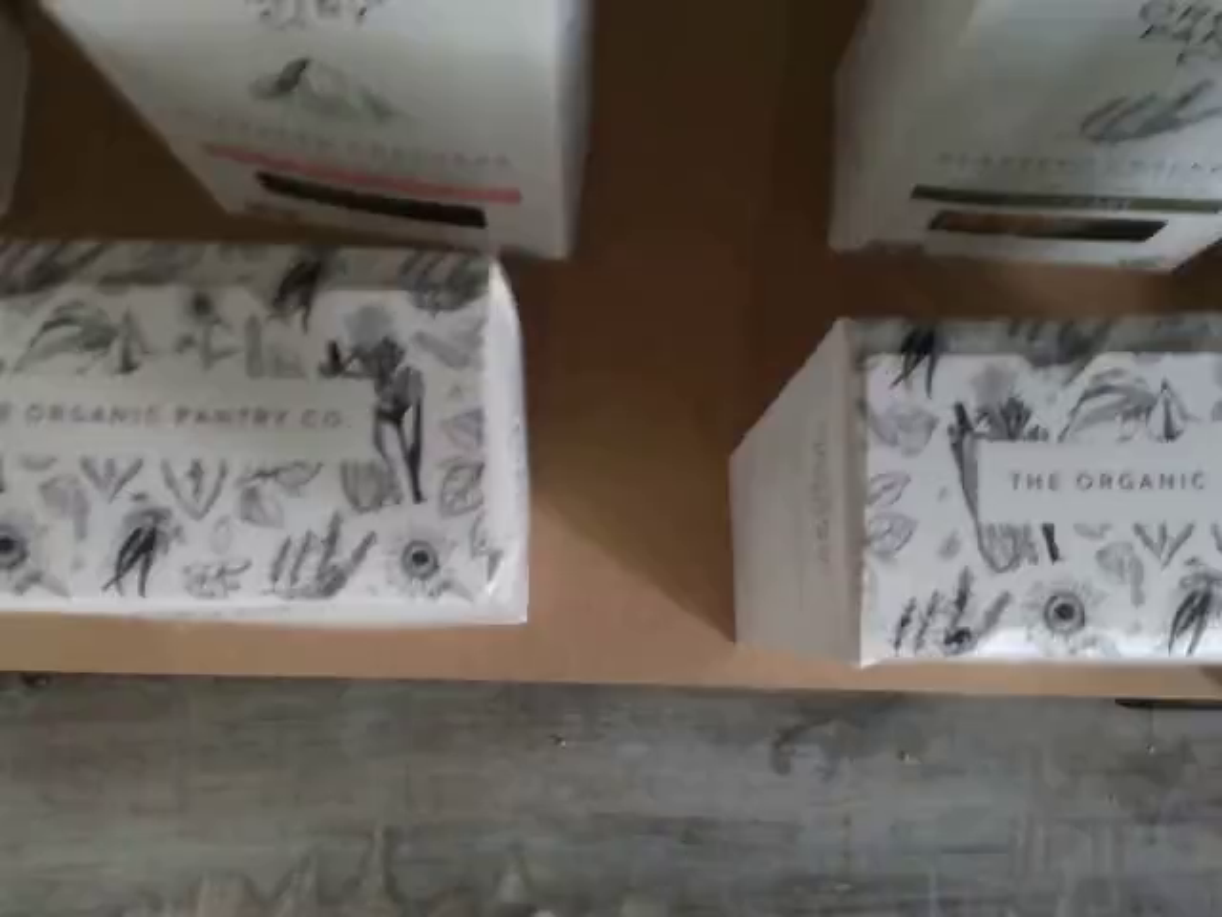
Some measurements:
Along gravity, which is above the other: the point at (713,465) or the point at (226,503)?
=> It's the point at (226,503).
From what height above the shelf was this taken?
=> The camera is at 38.6 centimeters.
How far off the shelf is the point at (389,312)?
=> Its height is 18.8 centimeters.
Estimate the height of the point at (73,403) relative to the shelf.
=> It's 18.6 centimeters up.
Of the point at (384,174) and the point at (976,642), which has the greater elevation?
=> The point at (976,642) is higher.
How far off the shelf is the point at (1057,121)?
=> It's 10.6 centimeters up.
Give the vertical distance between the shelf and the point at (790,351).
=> Its height is 0.0 centimeters.
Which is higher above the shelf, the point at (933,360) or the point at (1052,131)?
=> It's the point at (933,360).
